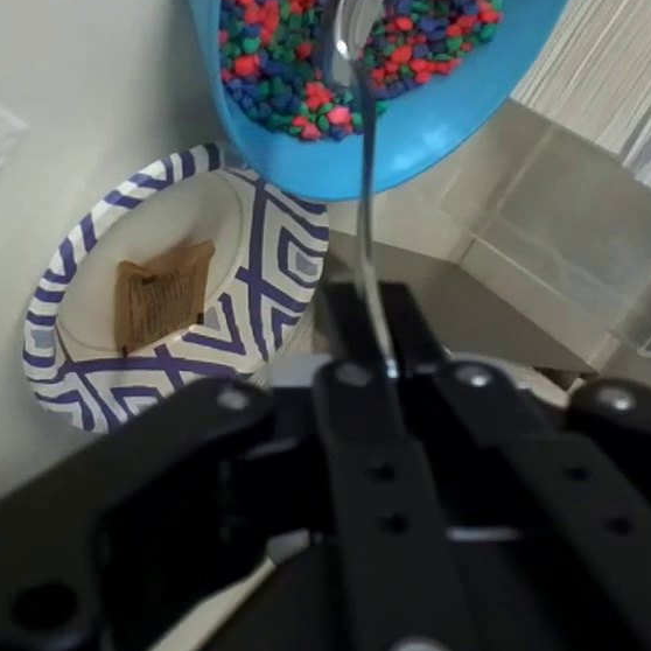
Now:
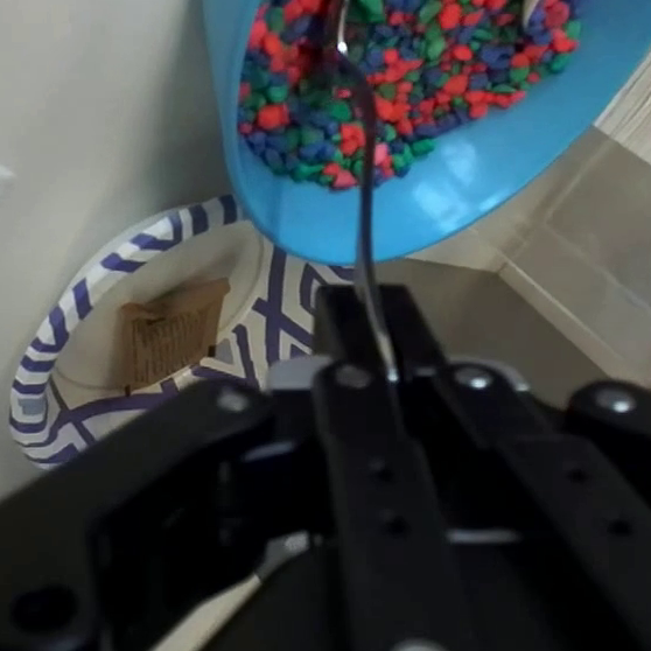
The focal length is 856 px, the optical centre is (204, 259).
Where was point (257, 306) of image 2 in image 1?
[239, 274]
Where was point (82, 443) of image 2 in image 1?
[85, 394]
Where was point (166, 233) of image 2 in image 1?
[159, 173]
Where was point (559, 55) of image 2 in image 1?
[486, 25]
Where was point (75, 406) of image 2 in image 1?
[78, 360]
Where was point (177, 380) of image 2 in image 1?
[170, 346]
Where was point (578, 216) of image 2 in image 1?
[525, 204]
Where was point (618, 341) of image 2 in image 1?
[569, 312]
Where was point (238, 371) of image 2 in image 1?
[225, 337]
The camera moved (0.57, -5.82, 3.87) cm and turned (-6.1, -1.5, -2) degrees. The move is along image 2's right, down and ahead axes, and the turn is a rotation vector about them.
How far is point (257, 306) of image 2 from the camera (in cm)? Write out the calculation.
Match in image 1: (239, 274)
Lens distortion: small
Without the rotation = (239, 274) rotated by (6.1, 1.5, 2) degrees = (263, 184)
Parallax in y = 184 - 306 = -122 px
Pixels from centre = 184 - 259 = -75 px
Depth = (focal length * move down - pixels from centre * move ahead) / parallax = (856 * (-5.82) - (-75) * 3.87) / (-122) = (-4981.92 - (-290.25)) / (-122) = -4691.67 / (-122) = 38.5 cm
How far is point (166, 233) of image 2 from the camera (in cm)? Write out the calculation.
Match in image 1: (159, 173)
Lens distortion: small
Without the rotation = (159, 173) rotated by (6.1, 1.5, 2) degrees = (186, 79)
Parallax in y = 79 - 233 = -154 px
Pixels from centre = 79 - 259 = -180 px
Depth = (focal length * move down - pixels from centre * move ahead) / parallax = (856 * (-5.82) - (-180) * 3.87) / (-154) = (-4981.92 - (-696.6)) / (-154) = -4285.32 / (-154) = 27.8 cm
